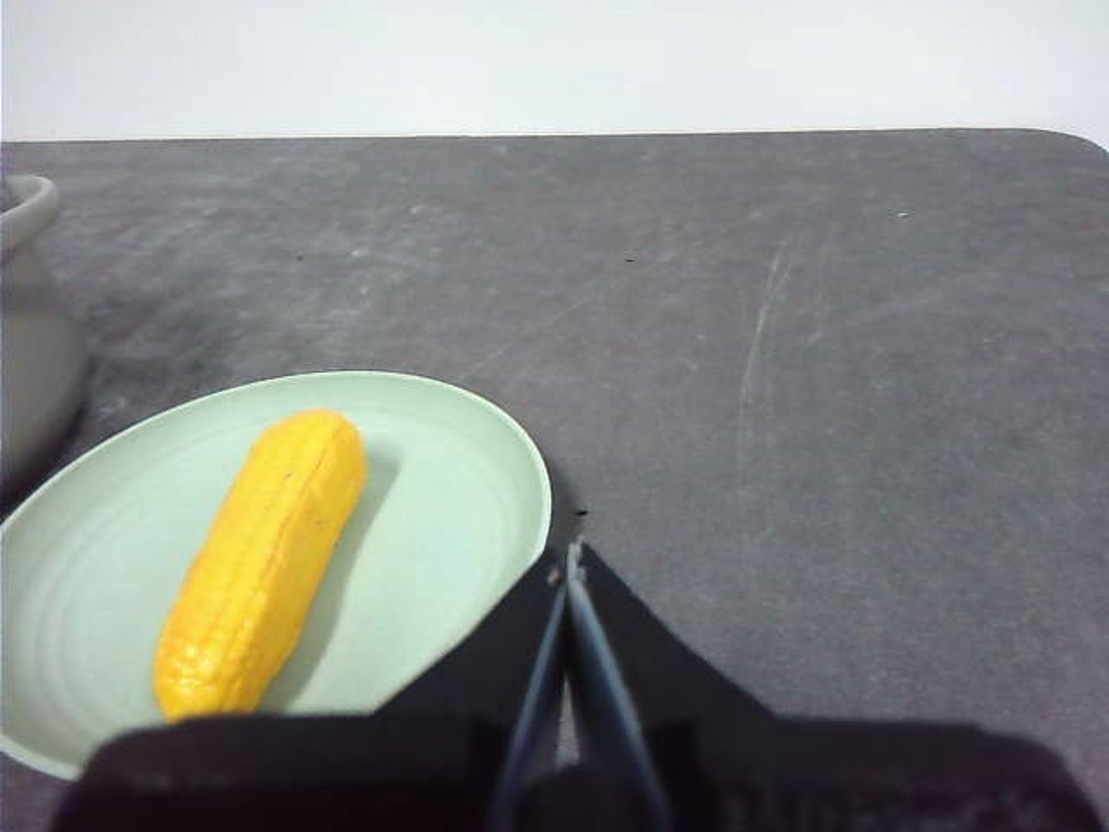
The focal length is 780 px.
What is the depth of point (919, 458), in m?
0.331
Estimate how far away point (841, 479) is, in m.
0.323
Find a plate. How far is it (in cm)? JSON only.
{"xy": [447, 524], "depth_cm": 30.7}
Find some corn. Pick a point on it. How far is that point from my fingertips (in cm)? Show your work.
Where the fingertips would meet: at (567, 564), depth: about 13.4 cm
Corn: at (236, 619), depth: about 22.9 cm
Forward = object depth - fingertip depth = 22.9 - 13.4 = 9.5 cm
Right of the fingertips: about -9.7 cm
Down from the fingertips: about 3.4 cm
Total distance = sqrt(forward^2 + right^2 + down^2) = sqrt(9.5^2 + (-9.7)^2 + 3.4^2) = 14.0 cm
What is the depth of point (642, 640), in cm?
9.5
